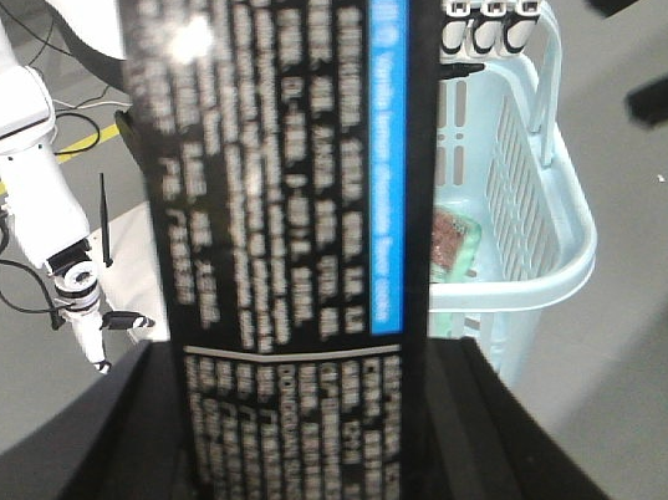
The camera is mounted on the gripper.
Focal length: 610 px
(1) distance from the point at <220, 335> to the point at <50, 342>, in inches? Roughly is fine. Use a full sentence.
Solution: The distance from the point at <220, 335> to the point at <50, 342> is 60 inches.
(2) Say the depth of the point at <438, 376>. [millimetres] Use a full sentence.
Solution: The camera is separated from the point at <438, 376> by 96 millimetres.
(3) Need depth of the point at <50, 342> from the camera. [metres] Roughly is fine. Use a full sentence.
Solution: Looking through the camera, the point at <50, 342> is about 1.44 metres away.
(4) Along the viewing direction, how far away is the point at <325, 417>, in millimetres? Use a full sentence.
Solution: The point at <325, 417> lies at roughly 81 millimetres from the camera.
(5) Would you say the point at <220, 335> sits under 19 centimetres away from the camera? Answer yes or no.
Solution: Yes
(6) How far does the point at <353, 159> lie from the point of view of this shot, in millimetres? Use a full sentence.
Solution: From the viewpoint of this photo, the point at <353, 159> is 67 millimetres away.
